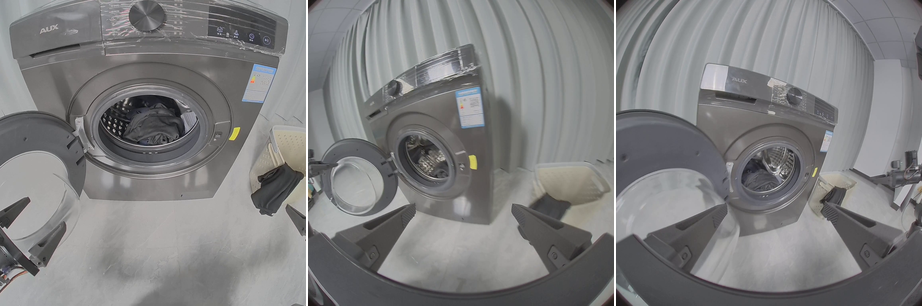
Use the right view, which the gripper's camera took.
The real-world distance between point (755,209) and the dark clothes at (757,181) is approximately 0.154 meters.
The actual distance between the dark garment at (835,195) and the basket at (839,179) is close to 0.429 meters.
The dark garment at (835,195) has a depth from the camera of 0.619 meters.
